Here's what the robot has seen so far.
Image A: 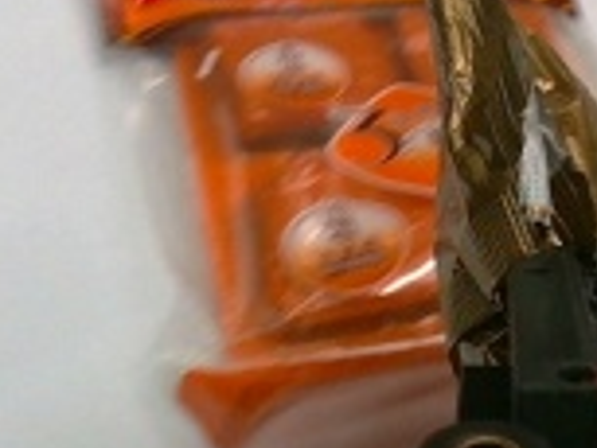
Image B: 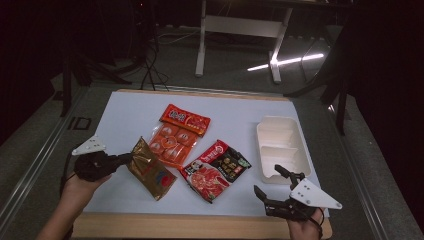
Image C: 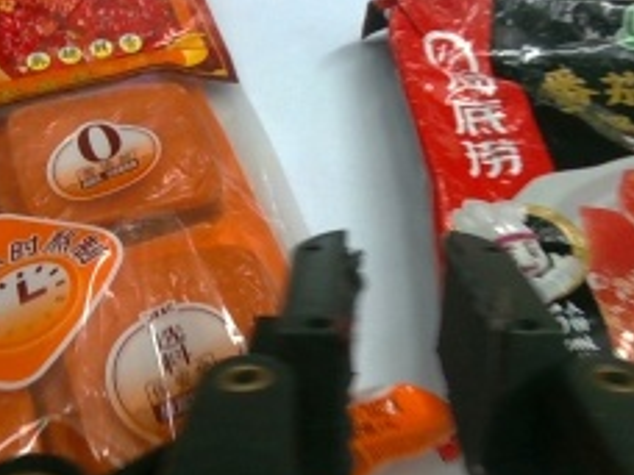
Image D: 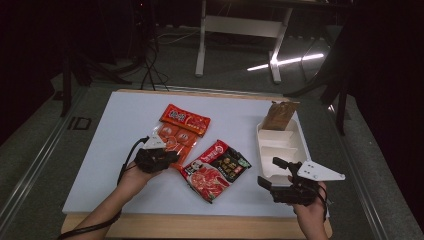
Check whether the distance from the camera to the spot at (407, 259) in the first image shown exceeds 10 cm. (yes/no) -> yes
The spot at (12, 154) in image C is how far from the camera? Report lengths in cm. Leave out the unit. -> 19.0
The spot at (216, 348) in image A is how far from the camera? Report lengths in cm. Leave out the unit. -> 23.8
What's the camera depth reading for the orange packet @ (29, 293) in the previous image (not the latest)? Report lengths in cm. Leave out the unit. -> 15.5
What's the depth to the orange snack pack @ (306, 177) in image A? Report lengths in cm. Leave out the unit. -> 26.1
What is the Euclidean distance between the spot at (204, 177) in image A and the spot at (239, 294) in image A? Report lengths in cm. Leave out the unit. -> 5.1
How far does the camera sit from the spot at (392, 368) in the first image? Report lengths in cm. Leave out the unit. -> 22.2
